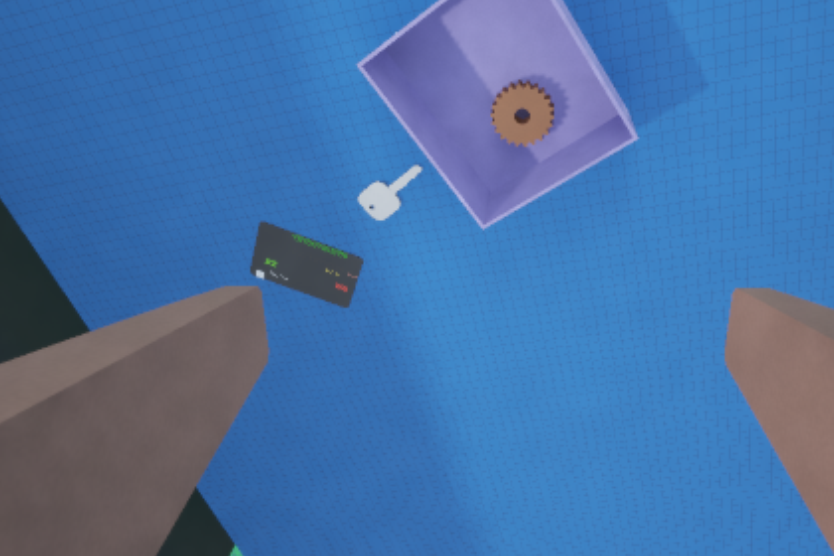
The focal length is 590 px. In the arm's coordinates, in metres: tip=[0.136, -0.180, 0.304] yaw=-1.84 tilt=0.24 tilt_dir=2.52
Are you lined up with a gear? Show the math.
Gear: pixel (517, 102)
Going straight down, the gripper lands at: (533, 47)
Error right in the picture ≈ -0.010 m
Error up in the picture ≈ -0.033 m
Picture right, in the arm's axes = (cos(yaw), sin(yaw)) = (cos(-1.84), sin(-1.84)) = (-0.266, -0.964)
Picture up, in the arm's axes = (-sin(yaw), cos(yaw)) = (0.964, -0.266)
Move = error right · picture right + error up · picture up = -0.010 · (-0.266, -0.964) + (-0.033) · (0.964, -0.266) = (-0.029, 0.018) m
New position = tip + move = (0.136, -0.180) + (-0.029, 0.018) = (0.107, -0.162) m
Distance to move = √((-0.029)² + 0.018²) = 0.034 m
Lined up (within 0.02 m)? 0.034 ≥ 0.02, so no
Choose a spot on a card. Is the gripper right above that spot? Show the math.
Card: pixel (304, 265)
Going straight down, the gripper lands at: (533, 47)
Error right in the picture ≈ -0.180 m
Error up in the picture ≈ -0.173 m
Picture right, in the arm's axes = (cos(yaw), sin(yaw)) = (cos(-1.84), sin(-1.84)) = (-0.266, -0.964)
Picture up, in the arm's axes = (-sin(yaw), cos(yaw)) = (0.964, -0.266)
Move = error right · picture right + error up · picture up = -0.180 · (-0.266, -0.964) + (-0.173) · (0.964, -0.266) = (-0.119, 0.220) m
New position = tip + move = (0.136, -0.180) + (-0.119, 0.220) = (0.017, 0.040) m
Distance to move = √((-0.119)² + 0.220²) = 0.250 m
Lined up (within 0.02 m)? 0.250 ≥ 0.02, so no
